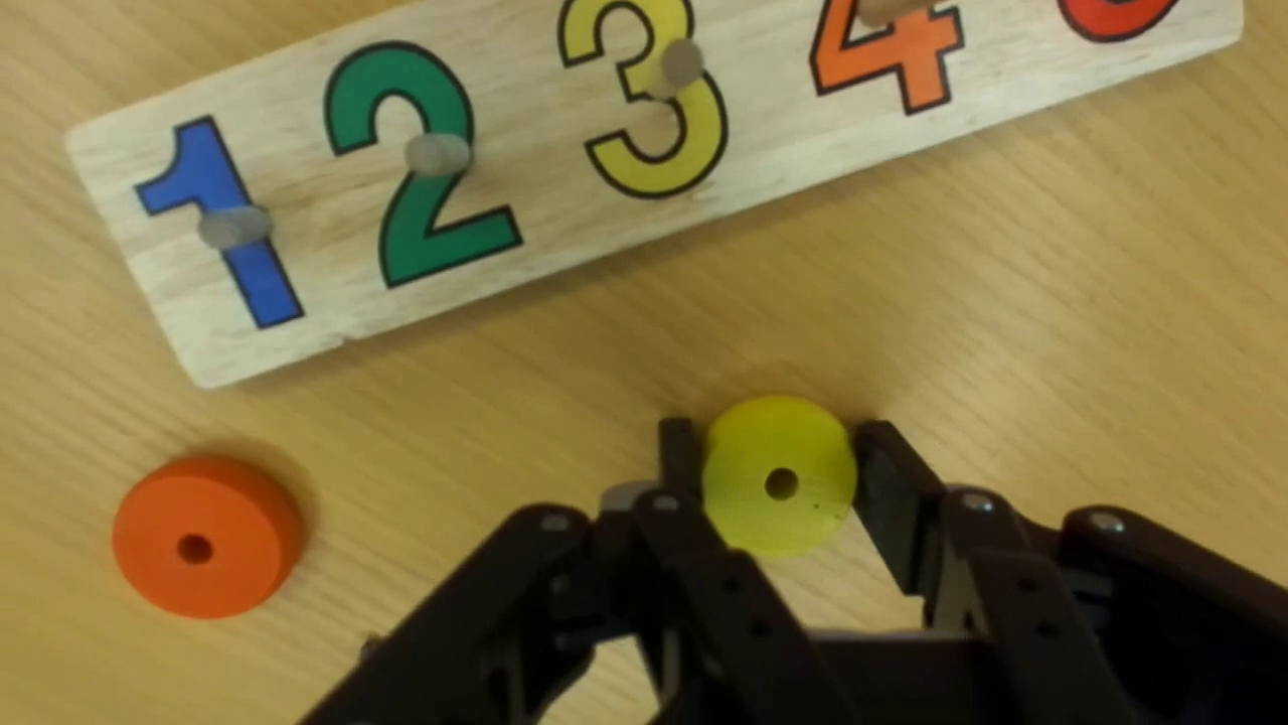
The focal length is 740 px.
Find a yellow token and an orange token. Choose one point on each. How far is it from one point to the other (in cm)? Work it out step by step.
Yellow token: at (780, 469), depth ~ 16.3 cm
Orange token: at (207, 530), depth ~ 15.9 cm
Gap in the image plane ~ 12.5 cm
Depth gap = 16.3 - 15.9 = 0.4 cm
Total distance = sqrt(gap in the image plane**2 + depth gap**2) = sqrt(12.5**2 + 0.4**2) = 12.5 cm
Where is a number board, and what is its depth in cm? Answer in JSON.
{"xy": [610, 167], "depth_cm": 14.1}
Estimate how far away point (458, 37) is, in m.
0.133
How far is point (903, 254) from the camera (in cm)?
16.0
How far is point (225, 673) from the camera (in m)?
0.180
